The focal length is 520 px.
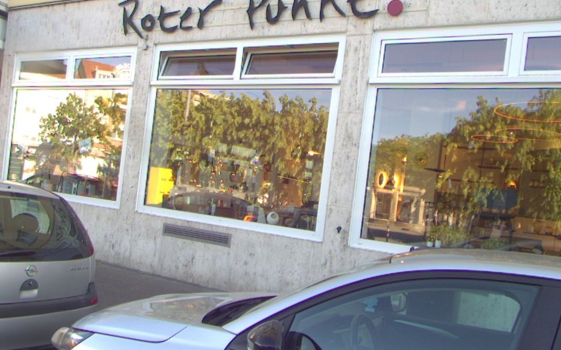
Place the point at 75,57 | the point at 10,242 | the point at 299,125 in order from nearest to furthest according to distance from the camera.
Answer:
1. the point at 10,242
2. the point at 75,57
3. the point at 299,125

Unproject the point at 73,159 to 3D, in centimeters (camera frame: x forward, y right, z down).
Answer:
(1110, -452, -33)

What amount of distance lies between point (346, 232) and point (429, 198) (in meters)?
5.49

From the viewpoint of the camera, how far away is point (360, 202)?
6.46 meters

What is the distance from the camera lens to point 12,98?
32.7ft

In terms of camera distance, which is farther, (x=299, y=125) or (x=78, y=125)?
(x=299, y=125)

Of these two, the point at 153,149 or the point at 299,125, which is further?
the point at 299,125

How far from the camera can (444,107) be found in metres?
11.4

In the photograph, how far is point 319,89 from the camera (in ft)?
22.5

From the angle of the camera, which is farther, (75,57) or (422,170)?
(422,170)

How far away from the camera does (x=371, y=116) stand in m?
6.49

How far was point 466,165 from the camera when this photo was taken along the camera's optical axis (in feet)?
62.4

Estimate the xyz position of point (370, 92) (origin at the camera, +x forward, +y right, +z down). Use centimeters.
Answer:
(653, 111, -98)

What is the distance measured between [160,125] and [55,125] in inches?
150

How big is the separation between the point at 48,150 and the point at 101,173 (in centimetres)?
283

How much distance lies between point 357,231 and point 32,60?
23.4ft

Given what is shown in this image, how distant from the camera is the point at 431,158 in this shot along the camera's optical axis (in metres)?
11.4

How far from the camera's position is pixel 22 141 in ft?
32.0

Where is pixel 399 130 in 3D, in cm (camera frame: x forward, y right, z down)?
(1477, 334, -118)

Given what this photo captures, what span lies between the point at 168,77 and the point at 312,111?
4373 millimetres

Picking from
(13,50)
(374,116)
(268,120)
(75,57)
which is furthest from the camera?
(268,120)

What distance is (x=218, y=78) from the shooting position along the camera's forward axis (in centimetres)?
767

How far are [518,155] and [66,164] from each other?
12155mm
